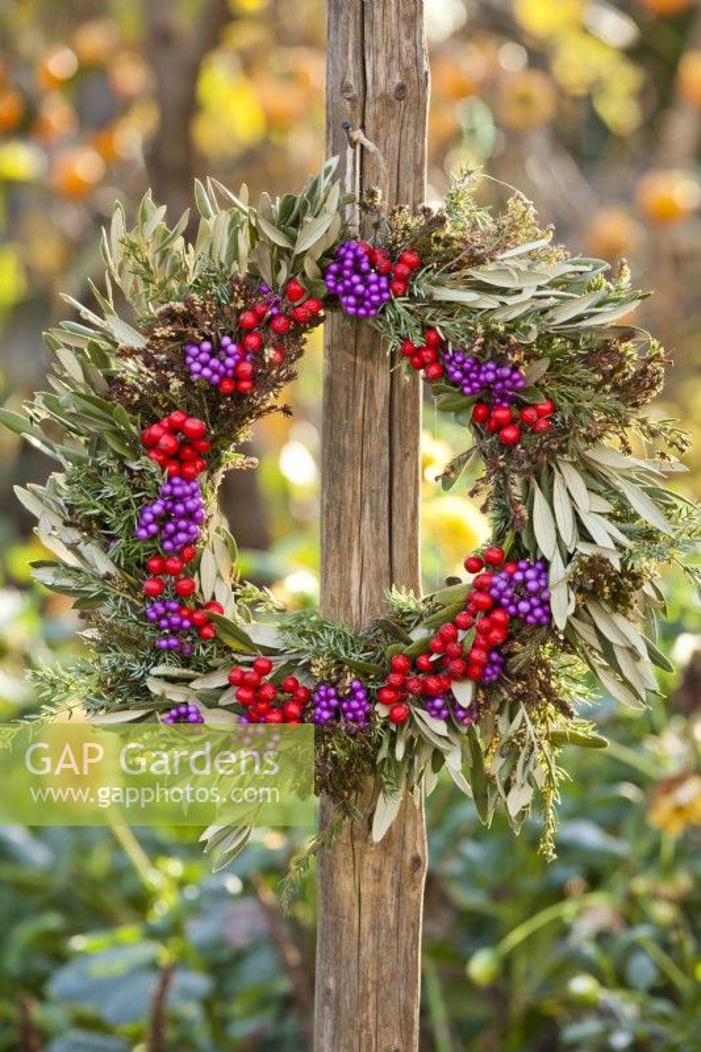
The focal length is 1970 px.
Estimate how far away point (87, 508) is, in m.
1.07
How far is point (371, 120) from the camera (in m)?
1.08
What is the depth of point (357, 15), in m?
1.08
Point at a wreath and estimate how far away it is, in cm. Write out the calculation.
Location: (480, 372)
Edges: (54, 362), (659, 609)
Apparent span = sqrt((659 - 54)**2 + (609 - 362)**2) = 653 px
Physical span ~ 35.3 cm
Distance from the camera = focal length * physical span / apparent span = 1970 * 35.3 / 653 = 106.5 cm
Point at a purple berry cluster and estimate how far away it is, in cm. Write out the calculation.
Location: (483, 376)
Edges: (442, 359), (521, 389)
Apparent span = sqrt((521 - 442)**2 + (389 - 359)**2) = 85 px
Physical span ~ 4.5 cm
Distance from the camera = focal length * physical span / apparent span = 1970 * 4.5 / 85 = 104.3 cm
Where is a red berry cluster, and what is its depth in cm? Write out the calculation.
Location: (451, 646)
Edges: (391, 721), (504, 555)
Apparent span = sqrt((504 - 391)**2 + (721 - 555)**2) = 201 px
Physical span ~ 10.8 cm
Distance from the camera = focal length * physical span / apparent span = 1970 * 10.8 / 201 = 105.9 cm
